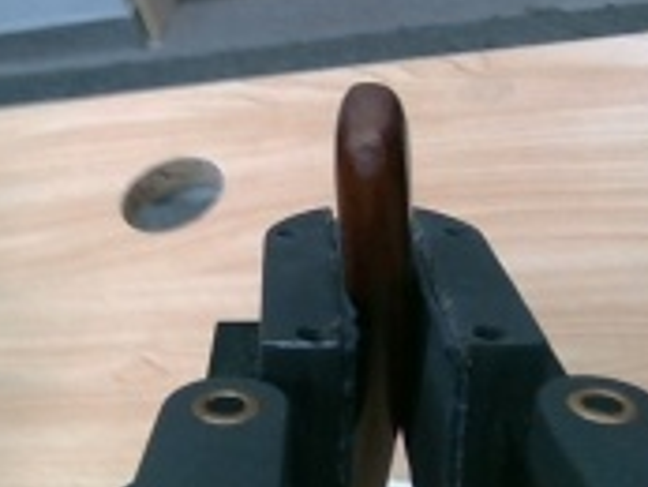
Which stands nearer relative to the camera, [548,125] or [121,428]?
[121,428]

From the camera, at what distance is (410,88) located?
0.39 metres

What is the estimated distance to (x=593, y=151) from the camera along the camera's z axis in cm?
33.8

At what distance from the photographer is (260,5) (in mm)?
1610

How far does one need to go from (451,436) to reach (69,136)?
38.6 cm

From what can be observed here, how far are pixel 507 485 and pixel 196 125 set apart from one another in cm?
35.0

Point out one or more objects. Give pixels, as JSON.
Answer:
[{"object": "brown wooden spoon", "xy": [368, 177]}]

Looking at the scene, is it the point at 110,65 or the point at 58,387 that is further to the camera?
the point at 110,65

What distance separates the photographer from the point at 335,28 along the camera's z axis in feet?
4.91

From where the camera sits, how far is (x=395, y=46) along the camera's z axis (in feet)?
4.64

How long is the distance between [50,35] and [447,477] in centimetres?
173.2

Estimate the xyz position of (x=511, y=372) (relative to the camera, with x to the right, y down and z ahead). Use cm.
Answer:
(1.7, 1.2, 7.6)

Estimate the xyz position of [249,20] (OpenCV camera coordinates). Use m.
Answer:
(-0.148, -0.438, 1.583)

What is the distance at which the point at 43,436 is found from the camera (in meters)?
0.30

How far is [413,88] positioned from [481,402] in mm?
329

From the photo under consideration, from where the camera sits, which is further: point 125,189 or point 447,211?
point 125,189

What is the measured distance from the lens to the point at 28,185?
0.40m

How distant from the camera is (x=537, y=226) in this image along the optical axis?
316 millimetres
